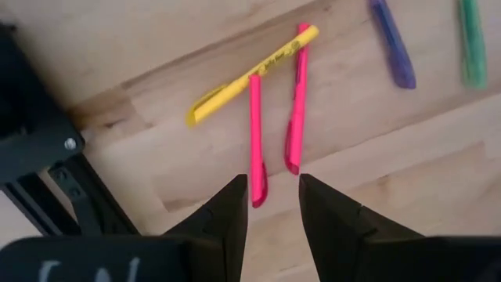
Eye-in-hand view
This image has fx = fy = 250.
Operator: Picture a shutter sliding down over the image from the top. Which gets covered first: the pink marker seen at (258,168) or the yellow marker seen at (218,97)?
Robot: the yellow marker
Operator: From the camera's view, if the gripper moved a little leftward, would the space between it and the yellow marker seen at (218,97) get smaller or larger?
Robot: smaller
